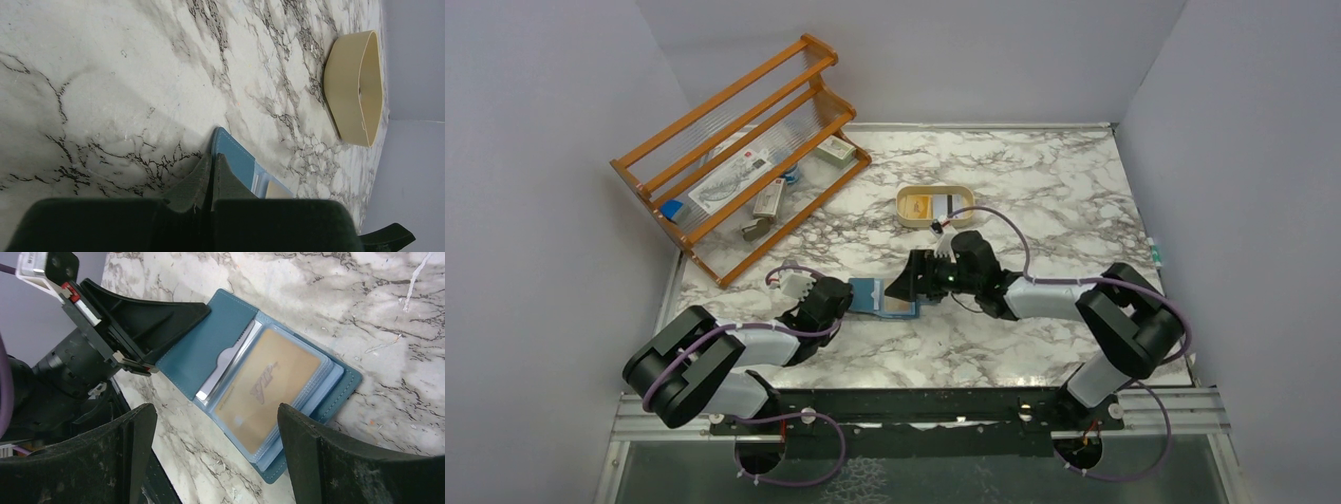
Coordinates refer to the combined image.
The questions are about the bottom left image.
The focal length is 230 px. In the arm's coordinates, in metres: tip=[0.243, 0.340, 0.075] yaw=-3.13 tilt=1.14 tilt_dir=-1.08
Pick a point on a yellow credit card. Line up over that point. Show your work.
Yellow credit card: at (268, 388)
Going straight down, the gripper lands at: (255, 405)
Error right in the picture: about 0.009 m
Error up in the picture: about 0.013 m
Picture right, in the arm's axes = (cos(yaw), sin(yaw)) = (cos(-3.13), sin(-3.13)) = (-1.000, -0.012)
Picture up, in the arm's axes = (-sin(yaw), cos(yaw)) = (0.012, -1.000)
Move = error right * picture right + error up * picture up = 0.009 * (-1.000, -0.012) + 0.013 * (0.012, -1.000) = (-0.009, -0.013) m
Goal = tip + move = (0.243, 0.340) + (-0.009, -0.013) = (0.234, 0.327) m
Length of the move = sqrt((-0.009)^2 + (-0.013)^2) = 0.016 m
Lined up to begin with (within 0.02 m)? 0.016 < 0.02, so yes
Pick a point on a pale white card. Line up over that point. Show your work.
Pale white card: at (224, 366)
Going straight down, the gripper lands at: (255, 405)
Error right in the picture: about -0.033 m
Error up in the picture: about 0.033 m
Picture right, in the arm's axes = (cos(yaw), sin(yaw)) = (cos(-3.13), sin(-3.13)) = (-1.000, -0.012)
Picture up, in the arm's axes = (-sin(yaw), cos(yaw)) = (0.012, -1.000)
Move = error right * picture right + error up * picture up = -0.033 * (-1.000, -0.012) + 0.033 * (0.012, -1.000) = (0.033, -0.033) m
Goal = tip + move = (0.243, 0.340) + (0.033, -0.033) = (0.276, 0.307) m
Length of the move = sqrt(0.033^2 + (-0.033)^2) = 0.047 m
Lined up to begin with (within 0.02 m)? 0.047 >= 0.02, so no
